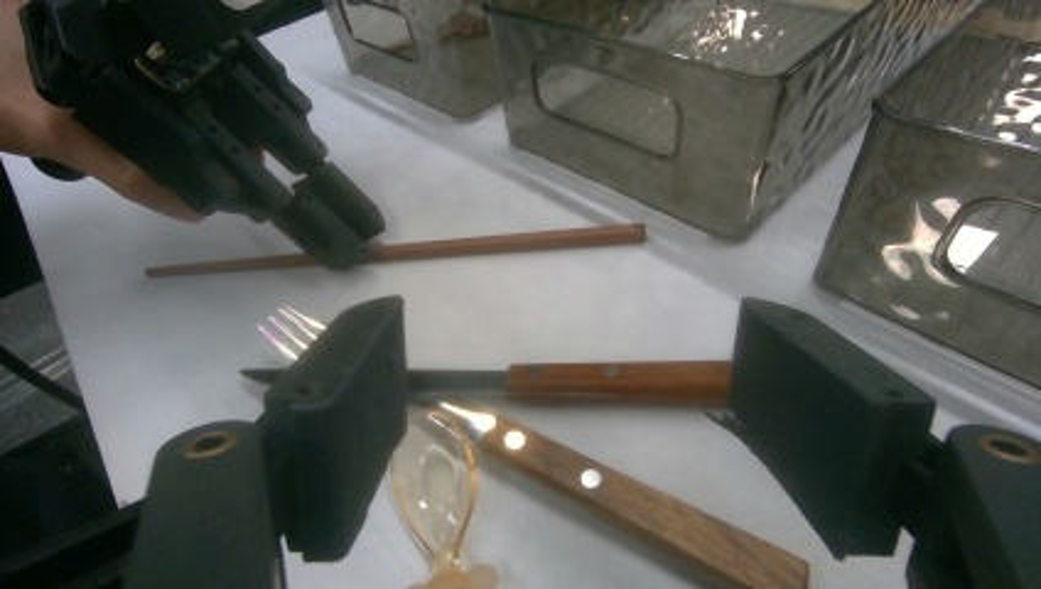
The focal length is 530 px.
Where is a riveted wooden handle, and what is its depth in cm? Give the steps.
Location: (735, 558)
Endpoints: (633, 534), (654, 490)
Span in pixels = √((654 - 633)² + (534 - 490)²) = 49 px
Real span ≈ 1.4 cm
Distance from the camera = focal length × real span / span in pixels = 530 × 1.4 / 49 = 15.1 cm
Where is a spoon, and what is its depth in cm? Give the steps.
Location: (435, 460)
Endpoints: (398, 507), (476, 494)
Span in pixels = √((476 - 398)² + (507 - 494)²) = 79 px
Real span ≈ 2.6 cm
Distance from the camera = focal length × real span / span in pixels = 530 × 2.6 / 79 = 17.4 cm
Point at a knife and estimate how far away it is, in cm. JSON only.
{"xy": [691, 384], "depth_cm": 17.8}
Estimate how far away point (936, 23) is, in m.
0.28
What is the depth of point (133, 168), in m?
0.19
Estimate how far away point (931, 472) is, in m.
0.07
